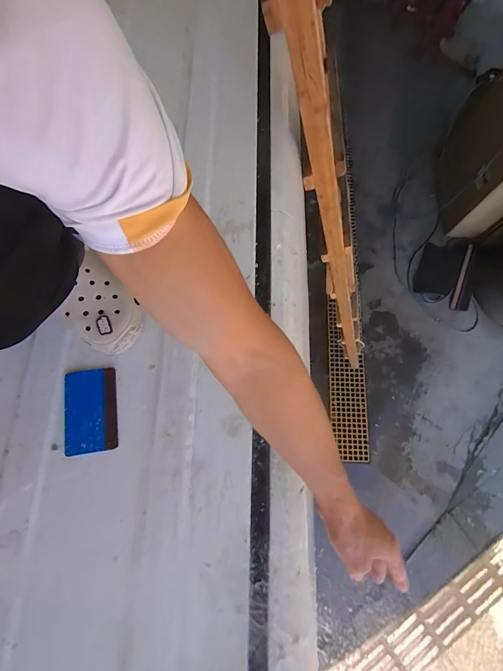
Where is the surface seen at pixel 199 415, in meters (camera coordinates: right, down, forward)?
(-0.084, 0.129, 0.514)

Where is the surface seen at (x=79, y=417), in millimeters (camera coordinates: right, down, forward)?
(-266, 127, 494)

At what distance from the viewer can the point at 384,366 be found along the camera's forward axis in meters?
2.342

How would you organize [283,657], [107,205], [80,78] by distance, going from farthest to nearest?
[283,657], [107,205], [80,78]

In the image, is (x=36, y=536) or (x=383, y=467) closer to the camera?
(x=36, y=536)

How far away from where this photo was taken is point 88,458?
484 mm

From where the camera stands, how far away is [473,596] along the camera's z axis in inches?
79.05

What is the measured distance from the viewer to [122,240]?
0.621 feet

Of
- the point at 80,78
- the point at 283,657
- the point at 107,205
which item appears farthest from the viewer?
the point at 283,657

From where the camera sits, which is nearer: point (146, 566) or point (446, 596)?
point (146, 566)

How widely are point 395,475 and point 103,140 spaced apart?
2517 millimetres

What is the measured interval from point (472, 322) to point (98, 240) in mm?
2800

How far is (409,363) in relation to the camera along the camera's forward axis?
2343 millimetres

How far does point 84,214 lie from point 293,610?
0.560 meters

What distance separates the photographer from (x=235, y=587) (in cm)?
45.6

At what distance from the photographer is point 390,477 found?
2.189m

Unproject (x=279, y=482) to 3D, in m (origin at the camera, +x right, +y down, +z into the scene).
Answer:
(0.045, 0.230, 0.502)

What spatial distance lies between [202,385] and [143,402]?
9.8cm

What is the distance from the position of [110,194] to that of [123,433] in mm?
422

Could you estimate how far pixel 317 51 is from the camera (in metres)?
0.532

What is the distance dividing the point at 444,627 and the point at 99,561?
2.590m

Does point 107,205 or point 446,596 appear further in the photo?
point 446,596

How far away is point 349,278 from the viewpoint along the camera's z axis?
1.264m
